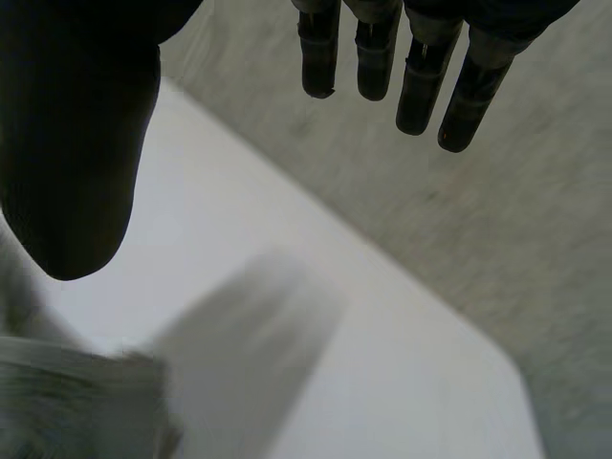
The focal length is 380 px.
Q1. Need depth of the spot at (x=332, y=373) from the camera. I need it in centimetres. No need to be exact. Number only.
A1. 29

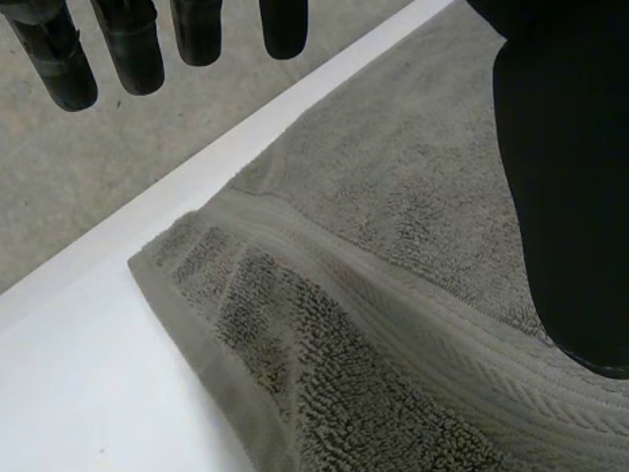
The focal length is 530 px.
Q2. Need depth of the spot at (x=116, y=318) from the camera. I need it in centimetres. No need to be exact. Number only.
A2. 35

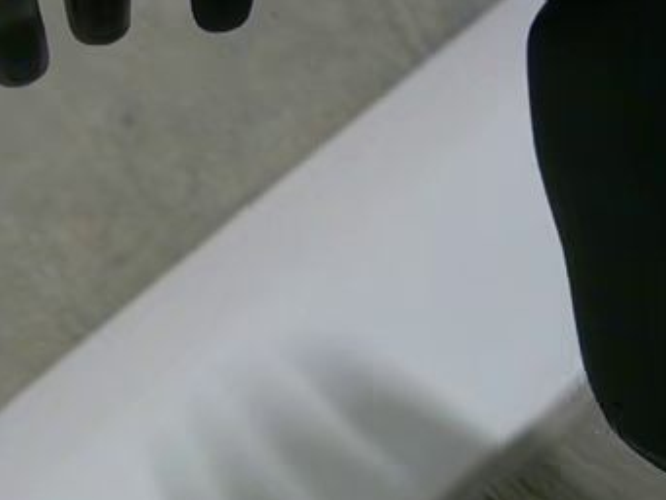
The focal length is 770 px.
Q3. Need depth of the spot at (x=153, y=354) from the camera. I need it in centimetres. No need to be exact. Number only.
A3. 43

